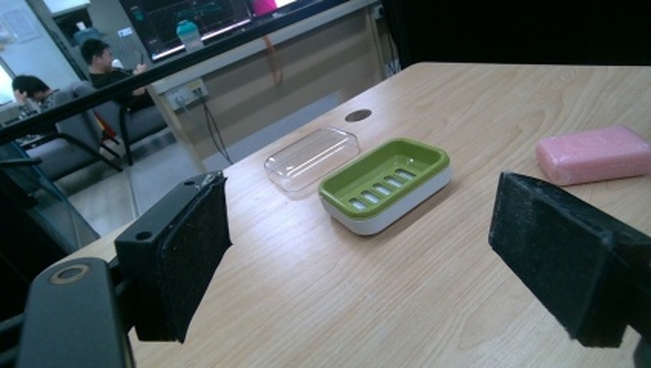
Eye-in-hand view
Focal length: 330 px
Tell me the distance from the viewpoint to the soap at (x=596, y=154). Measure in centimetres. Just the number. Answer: 29.1
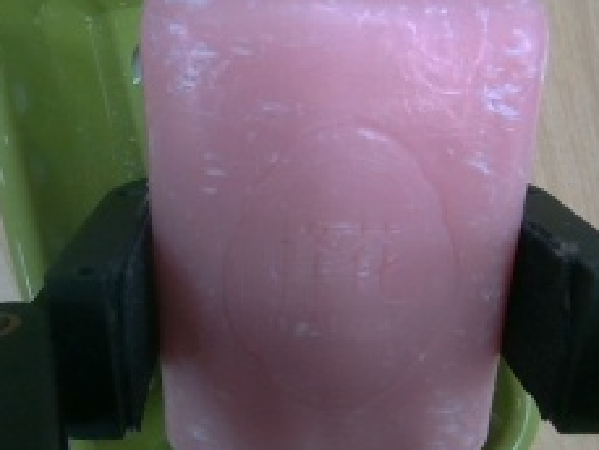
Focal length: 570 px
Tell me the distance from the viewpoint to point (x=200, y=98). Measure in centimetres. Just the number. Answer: 6.1
